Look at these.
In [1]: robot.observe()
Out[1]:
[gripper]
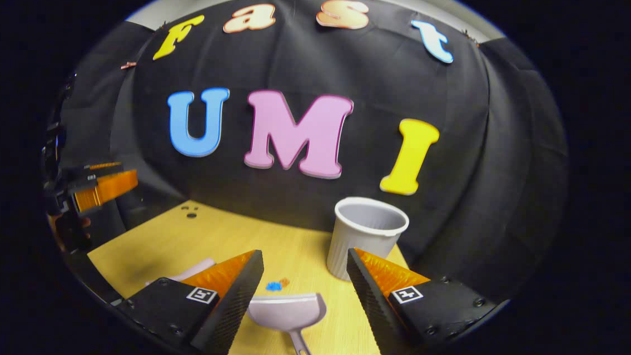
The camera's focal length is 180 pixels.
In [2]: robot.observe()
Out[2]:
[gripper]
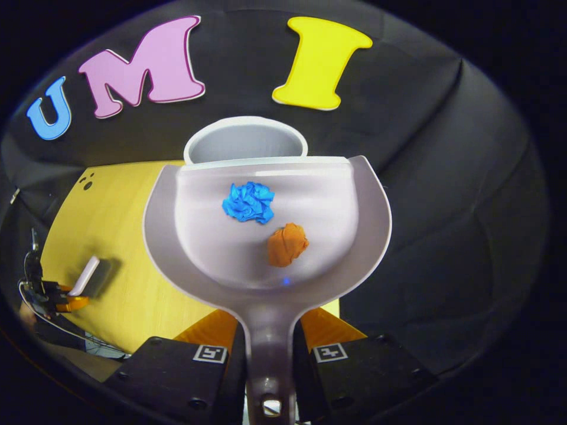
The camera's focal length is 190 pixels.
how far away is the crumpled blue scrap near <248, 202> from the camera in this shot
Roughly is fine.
17 cm

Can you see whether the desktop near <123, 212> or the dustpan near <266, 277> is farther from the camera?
the desktop

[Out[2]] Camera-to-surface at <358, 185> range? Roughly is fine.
18 cm

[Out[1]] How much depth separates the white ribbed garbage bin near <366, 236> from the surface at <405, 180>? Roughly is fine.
20 cm

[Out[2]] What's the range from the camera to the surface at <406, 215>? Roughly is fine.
50 cm

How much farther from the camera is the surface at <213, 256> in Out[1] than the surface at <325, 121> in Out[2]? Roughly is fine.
6 cm

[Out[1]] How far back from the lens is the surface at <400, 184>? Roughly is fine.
59 cm

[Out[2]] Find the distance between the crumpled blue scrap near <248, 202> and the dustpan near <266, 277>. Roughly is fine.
8 cm

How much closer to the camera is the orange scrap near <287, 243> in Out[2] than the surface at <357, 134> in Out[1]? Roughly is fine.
38 cm

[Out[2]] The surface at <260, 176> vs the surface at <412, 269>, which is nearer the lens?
the surface at <260, 176>

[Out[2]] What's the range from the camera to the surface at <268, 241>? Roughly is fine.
16 cm

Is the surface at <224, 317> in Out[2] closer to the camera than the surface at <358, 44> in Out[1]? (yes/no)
yes

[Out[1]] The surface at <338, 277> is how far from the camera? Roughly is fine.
46 cm

